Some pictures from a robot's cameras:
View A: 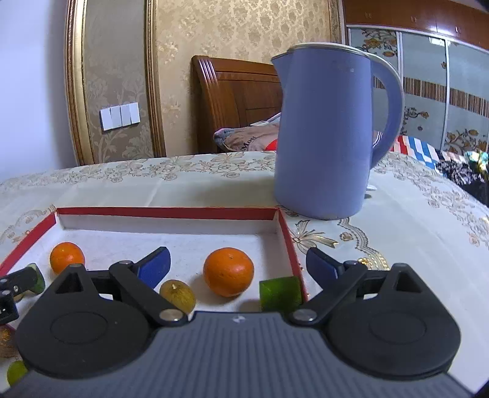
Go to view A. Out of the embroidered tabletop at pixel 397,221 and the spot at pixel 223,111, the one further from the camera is the spot at pixel 223,111.
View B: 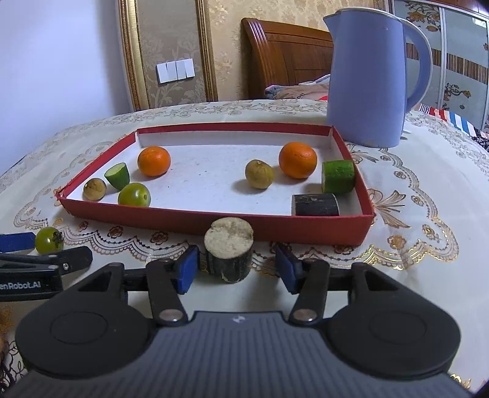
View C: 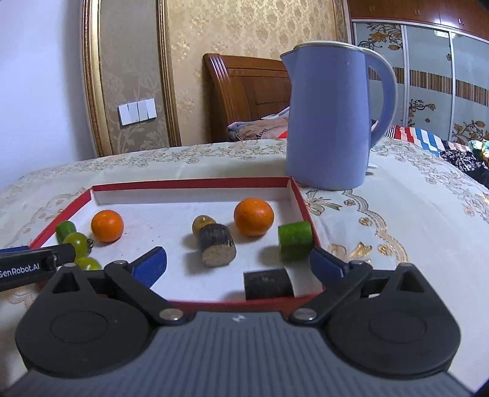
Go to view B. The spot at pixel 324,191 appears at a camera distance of 22 cm.
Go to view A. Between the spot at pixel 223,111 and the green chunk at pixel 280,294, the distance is 110 cm.
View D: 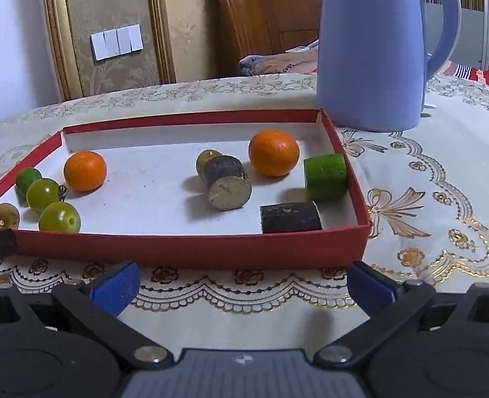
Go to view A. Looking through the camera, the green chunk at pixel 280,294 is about 15 cm away.
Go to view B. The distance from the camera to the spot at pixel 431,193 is 21 cm.
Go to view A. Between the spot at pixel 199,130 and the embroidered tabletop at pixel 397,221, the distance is 108 cm.
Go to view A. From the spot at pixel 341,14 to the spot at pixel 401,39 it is 96 cm.
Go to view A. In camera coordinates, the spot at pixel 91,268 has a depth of 21 cm.
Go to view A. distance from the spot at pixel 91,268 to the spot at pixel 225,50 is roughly 135 cm
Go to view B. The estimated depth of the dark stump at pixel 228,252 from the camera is 12 cm.
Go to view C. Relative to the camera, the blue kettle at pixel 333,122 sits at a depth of 31 cm.
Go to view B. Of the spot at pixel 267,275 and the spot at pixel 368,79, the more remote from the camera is the spot at pixel 368,79.
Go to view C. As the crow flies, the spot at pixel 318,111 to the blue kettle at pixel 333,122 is 3 cm.
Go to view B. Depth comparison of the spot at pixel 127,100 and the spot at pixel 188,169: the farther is the spot at pixel 127,100.
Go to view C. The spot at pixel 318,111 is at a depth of 31 cm.
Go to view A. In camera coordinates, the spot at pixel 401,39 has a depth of 203 cm.
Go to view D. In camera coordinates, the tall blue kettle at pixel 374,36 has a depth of 30 cm.
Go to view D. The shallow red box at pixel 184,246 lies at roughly 18 cm from the camera.
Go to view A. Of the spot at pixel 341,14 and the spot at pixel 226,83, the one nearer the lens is the spot at pixel 226,83.
